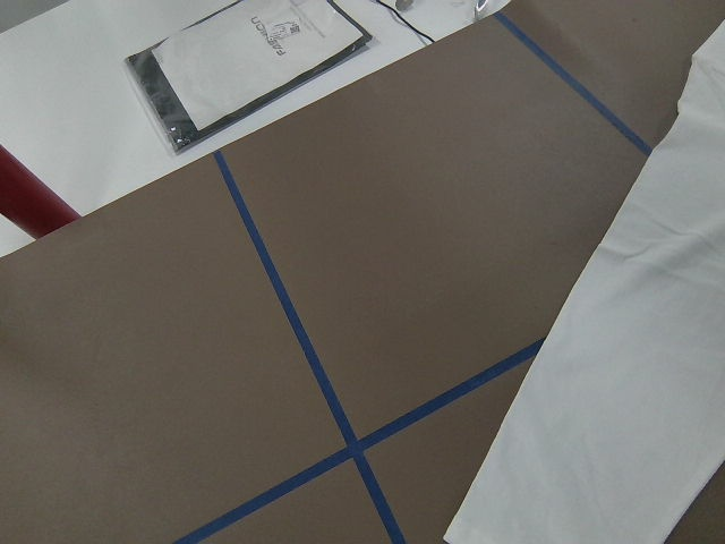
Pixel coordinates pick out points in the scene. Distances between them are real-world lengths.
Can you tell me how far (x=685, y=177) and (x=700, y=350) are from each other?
182 mm

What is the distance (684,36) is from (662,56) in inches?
1.63

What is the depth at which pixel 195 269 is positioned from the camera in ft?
1.867

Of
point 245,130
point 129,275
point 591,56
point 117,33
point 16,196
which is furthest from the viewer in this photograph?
point 117,33

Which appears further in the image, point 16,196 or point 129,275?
point 16,196

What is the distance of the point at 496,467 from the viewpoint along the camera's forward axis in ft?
1.405

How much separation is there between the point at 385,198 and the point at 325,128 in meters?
0.132

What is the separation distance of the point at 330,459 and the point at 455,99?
1.396 feet

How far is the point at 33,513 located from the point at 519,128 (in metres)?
0.615

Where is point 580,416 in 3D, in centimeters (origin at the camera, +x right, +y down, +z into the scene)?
(18.0, 11.7, 43.5)

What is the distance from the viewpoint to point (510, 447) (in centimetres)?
43.4

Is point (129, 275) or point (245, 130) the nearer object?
point (129, 275)

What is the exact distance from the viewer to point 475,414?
45.0 centimetres

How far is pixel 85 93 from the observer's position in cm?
91.0

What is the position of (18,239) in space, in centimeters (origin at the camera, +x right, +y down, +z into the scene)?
(-49.5, -5.1, 75.4)

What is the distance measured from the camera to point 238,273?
55.8cm

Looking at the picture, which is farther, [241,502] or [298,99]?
[298,99]

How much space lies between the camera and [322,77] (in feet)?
2.734

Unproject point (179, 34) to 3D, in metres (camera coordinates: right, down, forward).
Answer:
(-0.328, -0.430, 0.941)

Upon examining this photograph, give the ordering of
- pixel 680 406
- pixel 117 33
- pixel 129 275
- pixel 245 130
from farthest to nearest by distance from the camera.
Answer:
pixel 117 33 → pixel 245 130 → pixel 129 275 → pixel 680 406

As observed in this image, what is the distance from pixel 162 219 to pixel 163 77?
406 mm

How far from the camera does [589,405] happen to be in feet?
1.435

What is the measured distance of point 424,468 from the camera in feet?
1.435
